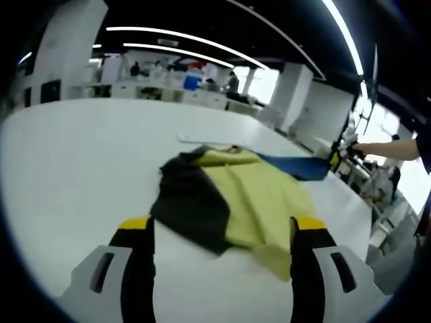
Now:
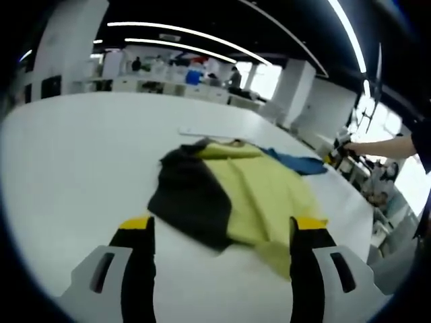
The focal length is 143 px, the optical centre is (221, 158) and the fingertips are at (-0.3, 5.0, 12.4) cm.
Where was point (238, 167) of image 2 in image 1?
[235, 173]
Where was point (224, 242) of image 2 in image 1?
[223, 245]
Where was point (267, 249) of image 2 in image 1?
[264, 251]
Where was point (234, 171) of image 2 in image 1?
[232, 178]
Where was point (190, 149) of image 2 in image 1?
[189, 157]
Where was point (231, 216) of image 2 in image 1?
[230, 221]
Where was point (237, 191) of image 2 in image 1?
[235, 197]
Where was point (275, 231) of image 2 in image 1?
[271, 235]
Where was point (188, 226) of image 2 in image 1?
[188, 230]
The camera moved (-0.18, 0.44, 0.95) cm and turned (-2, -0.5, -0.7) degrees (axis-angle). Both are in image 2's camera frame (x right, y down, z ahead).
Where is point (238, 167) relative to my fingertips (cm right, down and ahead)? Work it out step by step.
Same point in image 1: (235, 173)
Lens distortion: small
With the camera's turn undone = (235, 173) rotated by (2, 0.5, 0.7) degrees = (236, 168)
Shift in x = 236 - 238 = -2 px, too small to triangulate
Depth ≈ 31.7 cm
Right of the camera = (x - centre x) * depth / focal length = (238 - 221) * 31.7 / 143 = 3.8 cm
Down from the camera = (y - centre y) * depth / focal length = (167 - 158) * 31.7 / 143 = 2.0 cm
From the fingertips = (right, down, depth) - fingertips = (3.8, 2.0, 31.7) - (-0.3, 5.0, 12.4) = (4.1, -3.0, 19.3) cm
Would closing now pinch that exact spot? no
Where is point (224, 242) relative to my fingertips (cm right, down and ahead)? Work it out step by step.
Same point in image 1: (223, 245)
Lens distortion: too large to triangulate
Depth ≈ 15.6 cm
Right of the camera ≈ 0.4 cm
Down from the camera ≈ 10.5 cm
From the fingertips = (right, down, depth) - fingertips = (0.4, 10.5, 15.6) - (-0.3, 5.0, 12.4) = (0.7, 5.5, 3.2) cm
Would closing now pinch that exact spot? no
